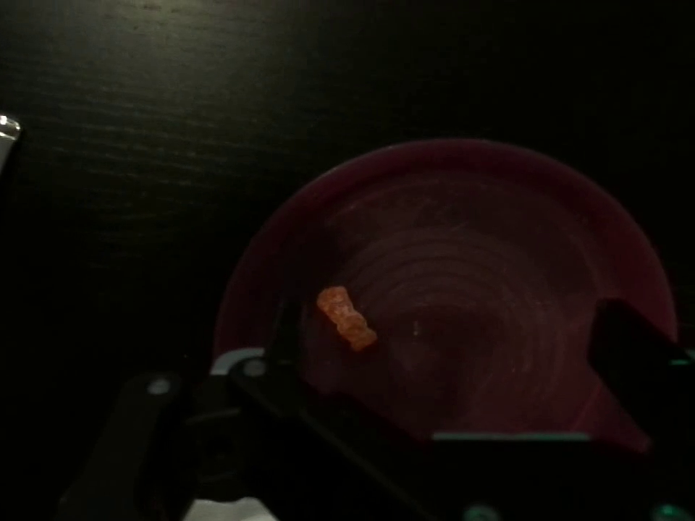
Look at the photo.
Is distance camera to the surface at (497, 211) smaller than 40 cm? yes
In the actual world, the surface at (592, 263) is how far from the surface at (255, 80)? roughly 15.7 cm
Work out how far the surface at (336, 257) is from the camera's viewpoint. roughly 22.2 cm
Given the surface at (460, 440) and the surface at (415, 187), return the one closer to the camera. the surface at (460, 440)
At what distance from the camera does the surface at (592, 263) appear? roughly 22.4 cm
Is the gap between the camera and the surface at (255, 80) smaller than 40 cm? yes
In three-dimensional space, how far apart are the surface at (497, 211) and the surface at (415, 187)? roughly 3.5 cm
